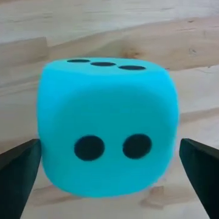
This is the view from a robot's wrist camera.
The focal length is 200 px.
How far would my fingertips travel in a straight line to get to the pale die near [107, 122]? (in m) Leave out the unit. 0.021
